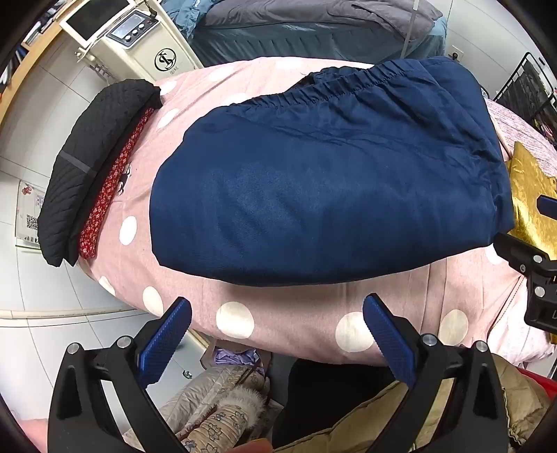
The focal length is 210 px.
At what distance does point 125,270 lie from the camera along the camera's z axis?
1.372ft

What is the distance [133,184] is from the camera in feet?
1.499

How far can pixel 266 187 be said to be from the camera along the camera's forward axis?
14.6cm

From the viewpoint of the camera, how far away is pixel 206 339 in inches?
35.69

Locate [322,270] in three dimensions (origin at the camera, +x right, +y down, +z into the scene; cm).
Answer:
(3.2, 2.6, 14.8)

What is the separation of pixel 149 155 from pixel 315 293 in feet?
1.698

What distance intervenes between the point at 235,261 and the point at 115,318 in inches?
37.96

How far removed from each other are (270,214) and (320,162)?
0.172 ft

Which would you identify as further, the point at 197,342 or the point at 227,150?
the point at 197,342

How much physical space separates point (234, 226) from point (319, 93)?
0.225 meters

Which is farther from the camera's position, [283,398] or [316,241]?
[283,398]

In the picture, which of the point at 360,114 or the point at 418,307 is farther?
the point at 418,307

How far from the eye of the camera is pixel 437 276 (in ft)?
0.966

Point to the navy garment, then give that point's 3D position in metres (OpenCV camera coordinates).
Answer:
(324, 174), at (0.032, -0.041, 0.142)

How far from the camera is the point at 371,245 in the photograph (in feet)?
0.448

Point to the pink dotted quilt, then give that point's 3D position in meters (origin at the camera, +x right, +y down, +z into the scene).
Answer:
(296, 314), at (0.031, 0.132, 0.333)

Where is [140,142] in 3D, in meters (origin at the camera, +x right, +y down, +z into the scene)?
(-0.399, -0.265, 0.485)

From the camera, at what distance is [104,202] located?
437 millimetres

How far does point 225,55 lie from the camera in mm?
1049
